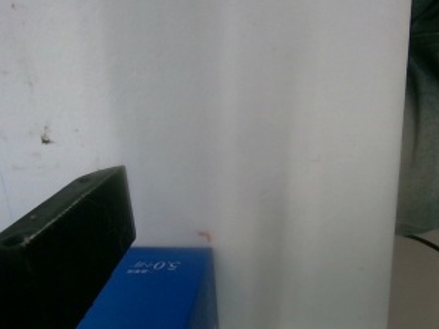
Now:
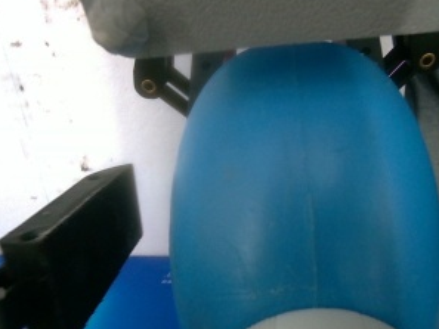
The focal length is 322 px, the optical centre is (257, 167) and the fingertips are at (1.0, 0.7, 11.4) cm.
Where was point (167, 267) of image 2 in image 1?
[138, 256]
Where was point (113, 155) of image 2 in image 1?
[78, 125]
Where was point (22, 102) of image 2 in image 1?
out of view
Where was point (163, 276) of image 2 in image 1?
[129, 266]
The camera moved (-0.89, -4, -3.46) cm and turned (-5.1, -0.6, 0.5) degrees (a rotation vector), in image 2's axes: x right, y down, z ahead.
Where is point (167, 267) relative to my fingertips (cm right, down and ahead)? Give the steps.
Same point in image 1: (138, 256)
Lens distortion: small
With the camera's turn undone = (138, 256) rotated by (5.1, 0.6, -0.5) degrees = (145, 227)
Parallax in y = 227 - 267 = -40 px
Pixels from centre = 227 - 167 = 60 px
Depth = (focal length * move down - pixels from centre * move ahead) / parallax = (322 * (-4) - 60 * (-3.46)) / (-40) = (-1288 - (-207.6)) / (-40) = -1080.4 / (-40) = 27.0 cm
Right of the camera = (x - centre x) * depth / focal length = (167 - 257) * 27.0 / 322 = -7.5 cm
Down from the camera = (y - centre y) * depth / focal length = (267 - 167) * 27.0 / 322 = 8.4 cm
Offset = (right, down, depth) - fingertips = (-7.5, 8.4, 27.0) - (1.0, 0.7, 11.4) = (-8.5, 7.7, 15.6) cm
Between the fingers? no
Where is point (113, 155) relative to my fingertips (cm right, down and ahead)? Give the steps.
Same point in image 1: (78, 125)
Lens distortion: small
With the camera's turn undone = (78, 125) rotated by (5.1, 0.6, -0.5) degrees = (79, 97)
Parallax in y = 97 - 155 = -58 px
Pixels from centre = 97 - 167 = -70 px
Depth = (focal length * move down - pixels from centre * move ahead) / parallax = (322 * (-4) - (-70) * (-3.46)) / (-58) = (-1288 - 242.2) / (-58) = -1530.2 / (-58) = 26.4 cm
Right of the camera = (x - centre x) * depth / focal length = (113 - 257) * 26.4 / 322 = -11.8 cm
Down from the camera = (y - centre y) * depth / focal length = (155 - 167) * 26.4 / 322 = -1.0 cm
Offset = (right, down, depth) - fingertips = (-11.8, -1.0, 26.4) - (1.0, 0.7, 11.4) = (-12.8, -1.7, 15.0) cm
Between the fingers? no
